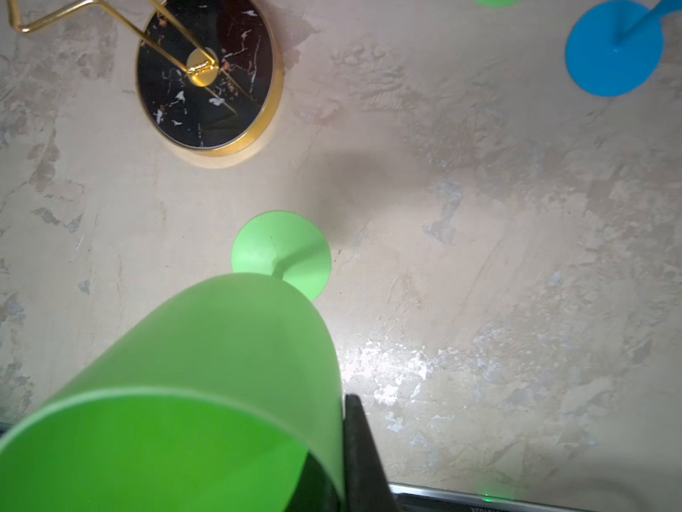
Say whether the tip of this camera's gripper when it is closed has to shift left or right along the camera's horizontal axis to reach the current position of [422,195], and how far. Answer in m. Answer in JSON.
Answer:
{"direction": "right", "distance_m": 0.081}

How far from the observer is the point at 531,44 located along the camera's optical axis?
0.260 meters

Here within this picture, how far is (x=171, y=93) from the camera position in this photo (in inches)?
11.60

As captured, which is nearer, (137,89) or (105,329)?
(137,89)

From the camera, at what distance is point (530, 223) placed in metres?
0.270

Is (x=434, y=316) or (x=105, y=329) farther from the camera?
(x=105, y=329)

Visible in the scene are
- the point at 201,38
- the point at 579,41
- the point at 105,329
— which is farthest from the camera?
the point at 105,329

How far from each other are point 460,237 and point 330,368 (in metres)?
0.231

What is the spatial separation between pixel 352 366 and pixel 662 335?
0.284 metres

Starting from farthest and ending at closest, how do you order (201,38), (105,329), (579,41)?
1. (105,329)
2. (201,38)
3. (579,41)

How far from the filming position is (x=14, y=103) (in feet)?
1.146

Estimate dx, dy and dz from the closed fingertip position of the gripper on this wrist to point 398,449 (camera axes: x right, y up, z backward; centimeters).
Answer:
(6.1, -14.0, -20.9)

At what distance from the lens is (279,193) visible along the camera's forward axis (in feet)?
1.002

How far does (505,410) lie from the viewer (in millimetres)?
285

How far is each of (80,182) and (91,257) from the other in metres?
0.083

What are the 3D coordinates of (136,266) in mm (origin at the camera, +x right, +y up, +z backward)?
(-239, -12, -337)

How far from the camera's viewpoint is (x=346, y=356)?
30.6 cm

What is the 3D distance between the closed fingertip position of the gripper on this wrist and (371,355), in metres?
0.215

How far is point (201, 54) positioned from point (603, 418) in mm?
510

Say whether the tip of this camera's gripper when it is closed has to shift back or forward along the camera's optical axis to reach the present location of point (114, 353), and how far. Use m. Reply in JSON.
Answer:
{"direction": "back", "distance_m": 0.027}

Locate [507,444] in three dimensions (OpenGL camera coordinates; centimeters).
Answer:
(16.4, -17.4, -28.7)

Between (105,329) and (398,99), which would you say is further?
(105,329)

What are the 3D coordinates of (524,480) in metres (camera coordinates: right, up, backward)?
(0.182, -0.208, -0.287)

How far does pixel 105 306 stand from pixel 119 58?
0.885ft

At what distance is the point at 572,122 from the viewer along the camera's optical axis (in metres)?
0.259

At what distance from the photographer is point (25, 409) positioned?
0.377 metres

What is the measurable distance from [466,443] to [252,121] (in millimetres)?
370
